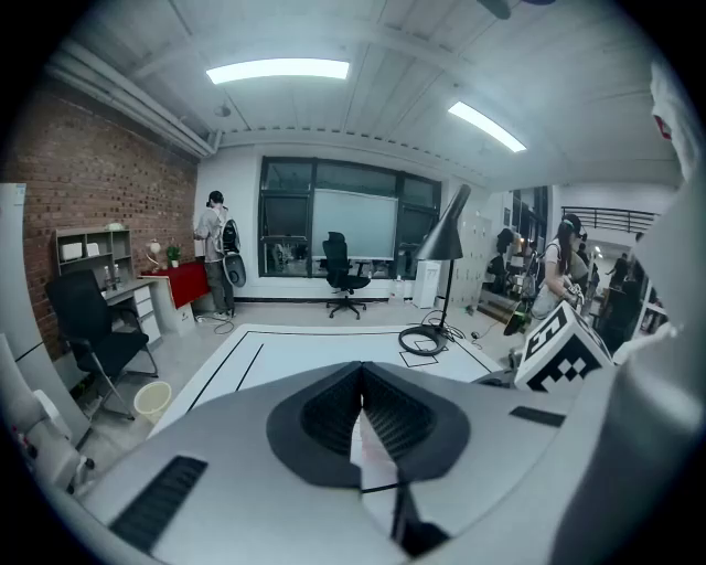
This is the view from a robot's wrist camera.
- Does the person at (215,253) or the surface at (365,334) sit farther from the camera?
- The person at (215,253) is deeper.
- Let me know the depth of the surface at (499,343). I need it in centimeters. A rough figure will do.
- 174 cm, roughly.
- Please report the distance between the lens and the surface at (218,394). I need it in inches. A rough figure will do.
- Roughly 10 in.
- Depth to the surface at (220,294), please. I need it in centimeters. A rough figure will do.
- I'd say 183 cm.
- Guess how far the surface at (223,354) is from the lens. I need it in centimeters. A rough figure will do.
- The depth is 36 cm.
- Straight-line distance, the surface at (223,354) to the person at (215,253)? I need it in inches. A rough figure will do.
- I'd say 76 in.
